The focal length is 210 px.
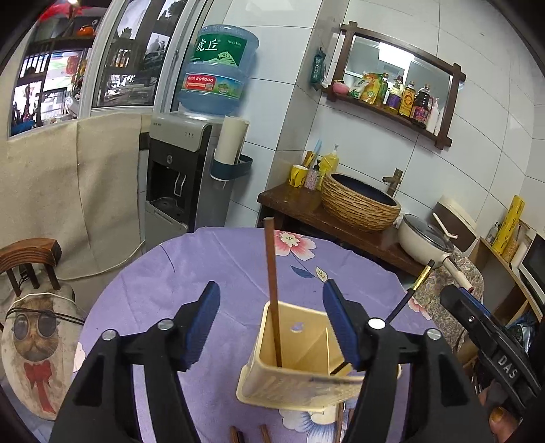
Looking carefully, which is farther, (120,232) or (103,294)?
(120,232)

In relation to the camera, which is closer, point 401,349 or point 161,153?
point 401,349

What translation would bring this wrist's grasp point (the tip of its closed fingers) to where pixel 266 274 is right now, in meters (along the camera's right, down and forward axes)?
(-0.012, 0.062, 0.308)

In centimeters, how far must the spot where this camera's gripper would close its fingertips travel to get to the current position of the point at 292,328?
10.0

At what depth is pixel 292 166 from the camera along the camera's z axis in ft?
3.55

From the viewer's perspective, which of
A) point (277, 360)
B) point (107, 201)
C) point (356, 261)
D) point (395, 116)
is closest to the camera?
point (277, 360)

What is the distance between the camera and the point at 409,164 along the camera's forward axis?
0.93 metres

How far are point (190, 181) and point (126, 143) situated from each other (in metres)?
0.35

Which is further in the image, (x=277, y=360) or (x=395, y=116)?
(x=395, y=116)

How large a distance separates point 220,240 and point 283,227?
0.45m

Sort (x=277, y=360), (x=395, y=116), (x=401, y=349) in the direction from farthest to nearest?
(x=395, y=116), (x=277, y=360), (x=401, y=349)

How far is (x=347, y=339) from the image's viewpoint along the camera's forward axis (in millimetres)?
75

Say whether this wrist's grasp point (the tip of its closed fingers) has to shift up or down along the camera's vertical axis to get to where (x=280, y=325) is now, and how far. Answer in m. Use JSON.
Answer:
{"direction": "down", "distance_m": 0.064}

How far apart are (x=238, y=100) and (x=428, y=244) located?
0.94m

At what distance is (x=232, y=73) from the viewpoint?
1.973 feet

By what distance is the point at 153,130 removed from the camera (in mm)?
685

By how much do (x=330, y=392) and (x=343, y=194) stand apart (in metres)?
0.70

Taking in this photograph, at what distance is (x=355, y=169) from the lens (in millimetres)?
1071

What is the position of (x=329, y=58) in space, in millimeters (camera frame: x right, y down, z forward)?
(317, -937, 831)

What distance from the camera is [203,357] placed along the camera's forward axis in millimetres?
247

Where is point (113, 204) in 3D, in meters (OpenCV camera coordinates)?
(-0.687, -0.107, 0.708)

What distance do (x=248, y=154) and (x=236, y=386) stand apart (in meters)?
0.86

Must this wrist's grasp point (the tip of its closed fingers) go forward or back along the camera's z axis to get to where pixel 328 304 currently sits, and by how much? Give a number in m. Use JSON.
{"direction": "back", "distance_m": 0.027}

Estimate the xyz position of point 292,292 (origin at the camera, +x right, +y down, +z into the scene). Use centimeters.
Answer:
(4.2, 13.0, 41.5)

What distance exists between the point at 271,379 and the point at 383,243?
0.76 m

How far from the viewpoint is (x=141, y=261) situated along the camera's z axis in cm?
35.9

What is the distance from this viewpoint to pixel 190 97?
24.96 inches
